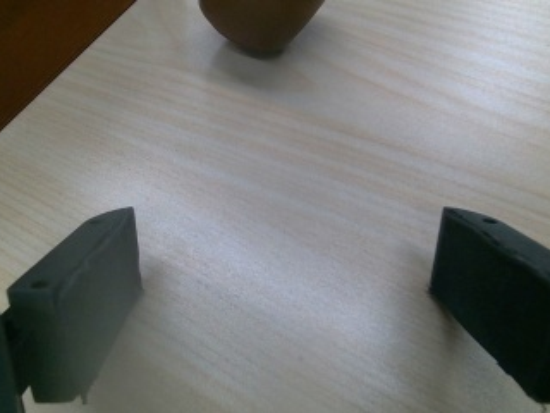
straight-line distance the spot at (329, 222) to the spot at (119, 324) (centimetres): 7
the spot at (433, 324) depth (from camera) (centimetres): 10
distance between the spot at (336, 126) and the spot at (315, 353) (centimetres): 8
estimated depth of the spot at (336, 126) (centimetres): 13
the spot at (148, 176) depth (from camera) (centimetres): 12
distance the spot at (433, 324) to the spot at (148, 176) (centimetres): 10
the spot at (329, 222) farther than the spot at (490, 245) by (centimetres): 4
